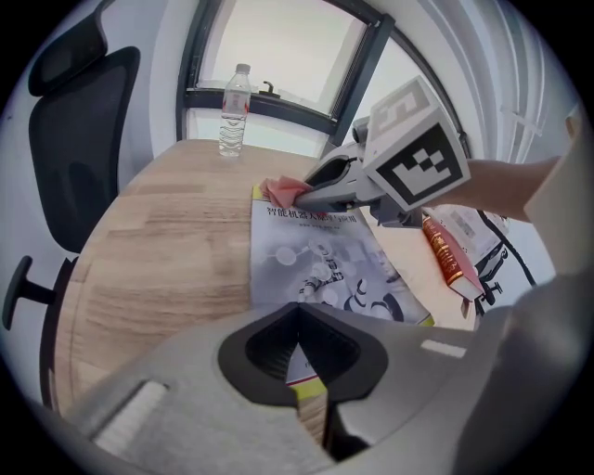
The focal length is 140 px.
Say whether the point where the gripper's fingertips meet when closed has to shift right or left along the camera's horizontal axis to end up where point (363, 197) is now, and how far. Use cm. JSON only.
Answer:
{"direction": "right", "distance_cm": 5.2}

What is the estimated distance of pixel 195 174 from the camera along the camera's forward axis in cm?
22.2

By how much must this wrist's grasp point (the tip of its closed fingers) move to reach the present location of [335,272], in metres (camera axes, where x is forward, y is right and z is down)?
(0.038, 0.034, -0.013)

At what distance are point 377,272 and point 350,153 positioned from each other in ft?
0.51

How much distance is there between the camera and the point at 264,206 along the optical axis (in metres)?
0.19

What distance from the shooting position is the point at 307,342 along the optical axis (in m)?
0.08

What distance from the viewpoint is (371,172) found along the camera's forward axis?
0.09 m

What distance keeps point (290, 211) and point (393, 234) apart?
256mm

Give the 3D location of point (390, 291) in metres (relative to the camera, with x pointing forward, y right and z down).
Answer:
(0.147, 0.115, 0.070)

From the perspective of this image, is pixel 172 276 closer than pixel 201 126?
Yes

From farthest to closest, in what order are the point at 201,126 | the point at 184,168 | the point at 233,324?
the point at 201,126 → the point at 184,168 → the point at 233,324

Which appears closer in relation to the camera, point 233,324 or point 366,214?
point 233,324

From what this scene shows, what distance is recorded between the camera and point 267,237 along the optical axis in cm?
15.3

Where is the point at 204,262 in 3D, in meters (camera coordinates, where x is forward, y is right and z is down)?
(0.125, -0.093, 0.027)

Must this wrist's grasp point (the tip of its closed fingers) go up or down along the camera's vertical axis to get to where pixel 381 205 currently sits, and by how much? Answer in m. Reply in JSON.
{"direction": "up", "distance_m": 0.081}

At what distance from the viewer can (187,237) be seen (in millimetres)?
136

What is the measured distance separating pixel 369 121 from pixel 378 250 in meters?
0.17

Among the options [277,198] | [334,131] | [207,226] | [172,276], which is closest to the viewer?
[172,276]

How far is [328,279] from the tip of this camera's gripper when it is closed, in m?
0.04

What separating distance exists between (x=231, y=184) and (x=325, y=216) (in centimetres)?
17.5

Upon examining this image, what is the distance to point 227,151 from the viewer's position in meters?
0.31

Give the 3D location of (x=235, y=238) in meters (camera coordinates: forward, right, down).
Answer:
(0.156, -0.072, 0.004)

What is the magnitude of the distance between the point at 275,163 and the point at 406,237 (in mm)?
403

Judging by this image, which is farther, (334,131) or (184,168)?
(334,131)

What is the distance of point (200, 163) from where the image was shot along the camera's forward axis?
0.26m

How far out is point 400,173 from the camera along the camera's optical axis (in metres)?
0.08

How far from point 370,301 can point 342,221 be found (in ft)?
0.43
